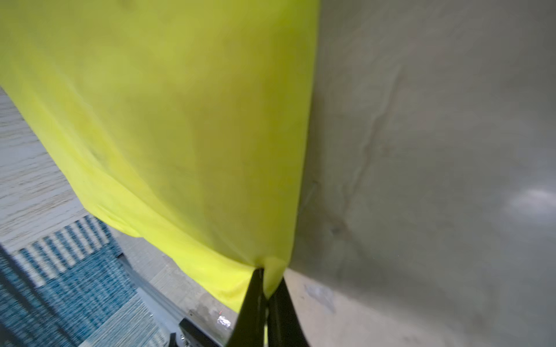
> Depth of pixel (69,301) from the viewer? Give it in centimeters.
~35.5 cm
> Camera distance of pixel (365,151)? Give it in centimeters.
~5.5 cm
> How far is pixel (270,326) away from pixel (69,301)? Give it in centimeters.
~50.0 cm
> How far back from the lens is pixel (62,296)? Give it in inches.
~13.6 in
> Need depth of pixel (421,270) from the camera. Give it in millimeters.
~62 mm
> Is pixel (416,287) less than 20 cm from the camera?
Yes
